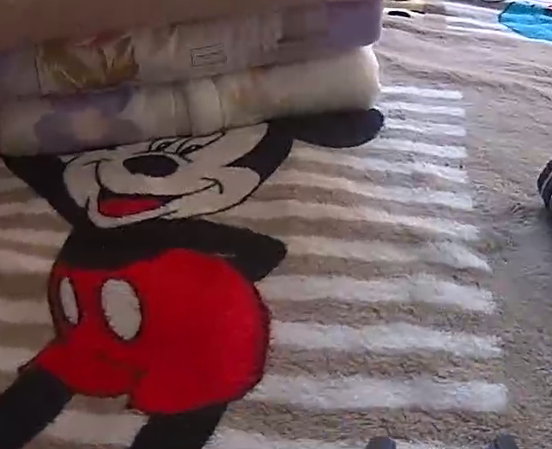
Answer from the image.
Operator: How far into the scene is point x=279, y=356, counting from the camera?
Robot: That's 0.200 meters.
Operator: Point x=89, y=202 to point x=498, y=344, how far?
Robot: I'd say 0.184 meters.
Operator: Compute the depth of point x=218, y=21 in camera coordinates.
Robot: Roughly 0.293 meters from the viewpoint.
